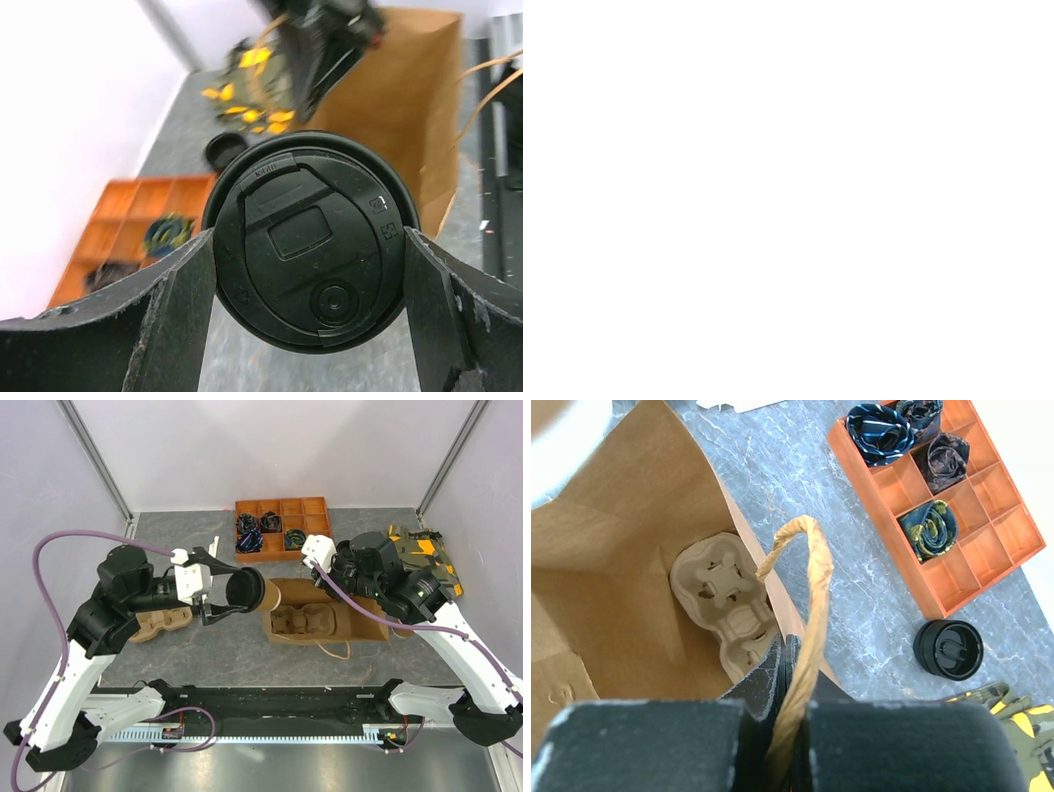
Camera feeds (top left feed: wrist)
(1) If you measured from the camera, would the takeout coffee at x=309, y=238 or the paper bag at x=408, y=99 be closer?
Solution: takeout coffee
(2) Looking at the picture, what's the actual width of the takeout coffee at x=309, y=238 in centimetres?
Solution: 7.7
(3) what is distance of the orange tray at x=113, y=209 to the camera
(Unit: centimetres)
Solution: 78.4
